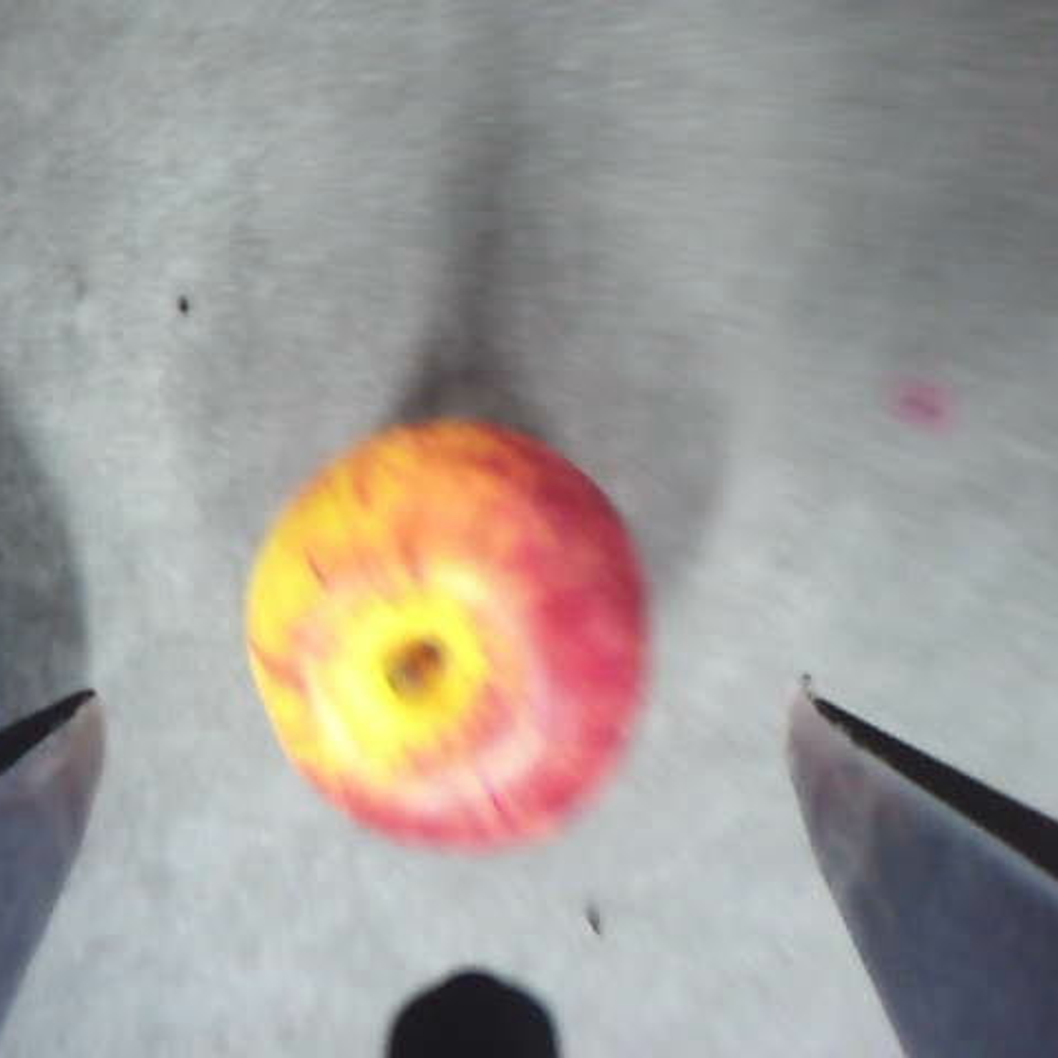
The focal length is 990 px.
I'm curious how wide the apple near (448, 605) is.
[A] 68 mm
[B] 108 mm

A

